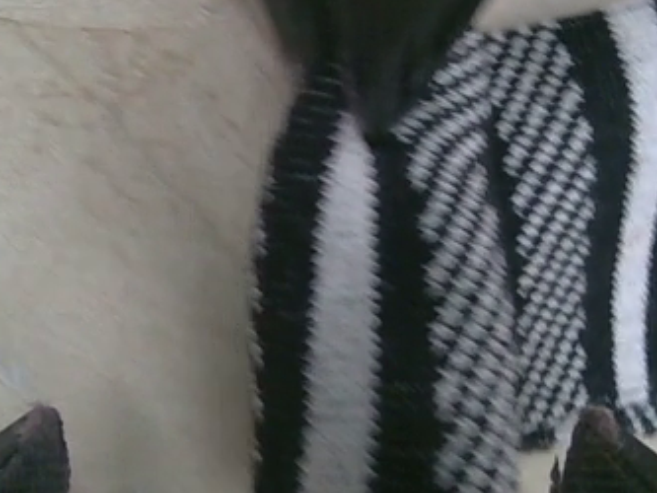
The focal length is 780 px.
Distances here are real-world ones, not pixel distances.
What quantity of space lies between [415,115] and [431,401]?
0.044 meters

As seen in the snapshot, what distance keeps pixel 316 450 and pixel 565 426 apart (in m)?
0.066

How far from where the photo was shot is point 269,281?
115 mm

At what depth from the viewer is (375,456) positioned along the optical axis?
11.0 cm

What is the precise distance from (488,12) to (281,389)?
0.328 ft

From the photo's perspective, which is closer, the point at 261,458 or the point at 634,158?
the point at 261,458

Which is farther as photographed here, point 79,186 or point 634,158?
point 634,158

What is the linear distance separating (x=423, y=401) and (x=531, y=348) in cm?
4.9

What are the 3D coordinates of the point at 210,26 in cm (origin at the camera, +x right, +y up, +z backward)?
(-2.2, 4.1, -14.1)

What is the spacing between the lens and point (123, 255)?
0.130 m

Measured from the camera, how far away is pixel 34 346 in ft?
0.402

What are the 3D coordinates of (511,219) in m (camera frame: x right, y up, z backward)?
(0.034, 0.005, -0.147)

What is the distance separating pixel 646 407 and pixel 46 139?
129mm

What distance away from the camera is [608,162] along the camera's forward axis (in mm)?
151

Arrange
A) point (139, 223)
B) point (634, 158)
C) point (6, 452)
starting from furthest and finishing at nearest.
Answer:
1. point (634, 158)
2. point (139, 223)
3. point (6, 452)

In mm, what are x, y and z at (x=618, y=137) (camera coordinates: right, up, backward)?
(56, 21, -150)

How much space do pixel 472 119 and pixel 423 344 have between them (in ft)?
0.134

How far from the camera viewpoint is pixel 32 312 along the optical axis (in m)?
0.123

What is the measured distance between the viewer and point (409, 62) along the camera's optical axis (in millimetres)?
94

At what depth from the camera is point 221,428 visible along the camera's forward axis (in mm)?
133

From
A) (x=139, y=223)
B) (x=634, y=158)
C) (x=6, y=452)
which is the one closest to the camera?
(x=6, y=452)

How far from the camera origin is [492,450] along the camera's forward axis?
11.1cm
